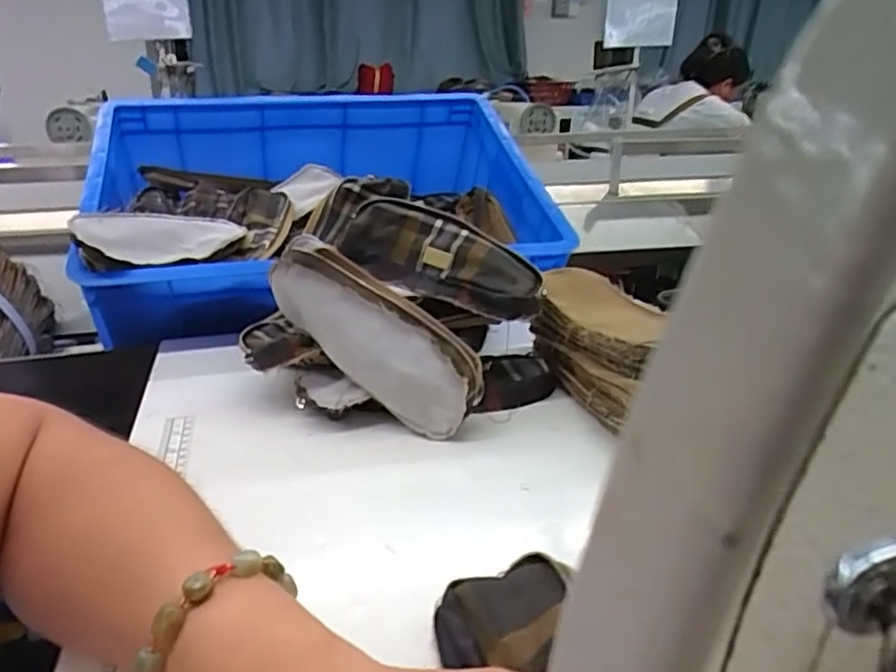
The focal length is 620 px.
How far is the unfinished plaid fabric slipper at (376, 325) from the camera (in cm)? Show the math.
Edge pixels: (277, 258), (467, 416)
Actual size parallel to the image plane ≈ 19.5 cm
Size in the image = √((467 − 277)² + (416 − 258)²) = 247 px
Distance = focal length × actual size / size in the image = 620 × 19.5 / 247 = 48.9 cm
